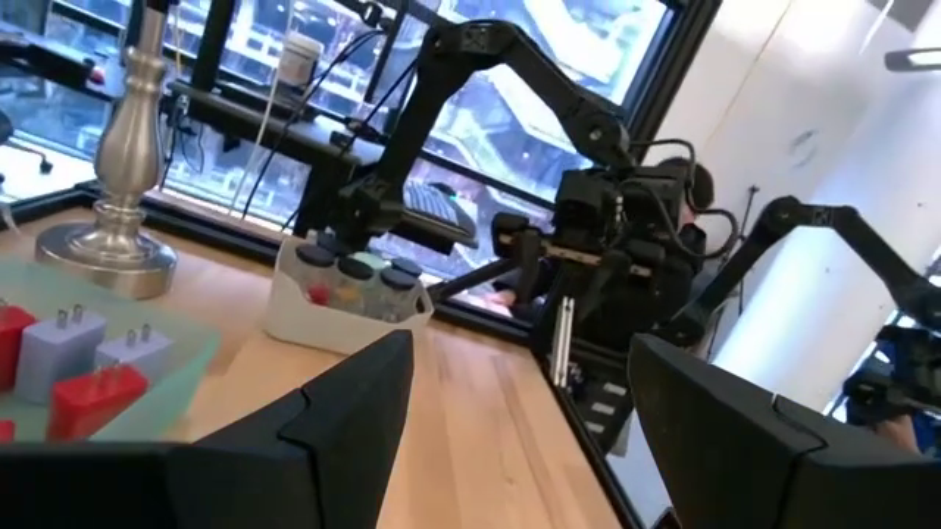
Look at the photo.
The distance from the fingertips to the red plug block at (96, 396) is 33.0 cm.
